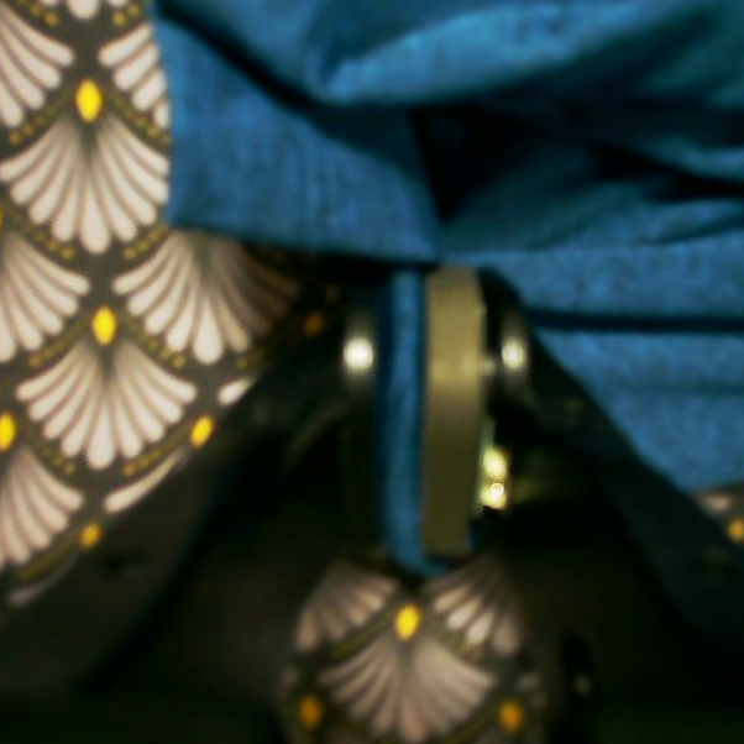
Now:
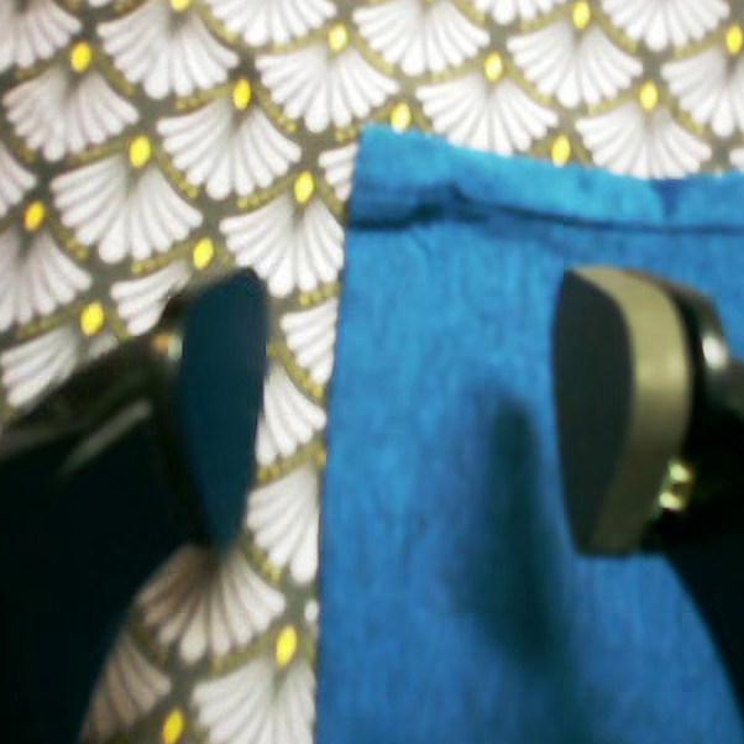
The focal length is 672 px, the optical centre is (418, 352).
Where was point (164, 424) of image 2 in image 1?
moved
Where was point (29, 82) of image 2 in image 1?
out of view
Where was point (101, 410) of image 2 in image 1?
on the gripper
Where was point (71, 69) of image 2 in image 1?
out of view
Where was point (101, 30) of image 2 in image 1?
out of view
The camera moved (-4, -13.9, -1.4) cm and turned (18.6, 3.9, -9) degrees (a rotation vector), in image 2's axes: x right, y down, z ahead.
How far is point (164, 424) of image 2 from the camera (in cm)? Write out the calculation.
Same point in image 1: it moved, so can't triangulate
Estimated depth ~ 8.5 cm
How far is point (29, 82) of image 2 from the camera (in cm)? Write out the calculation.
Same point in image 1: out of view, so can't triangulate
Estimated depth ~ 16.3 cm
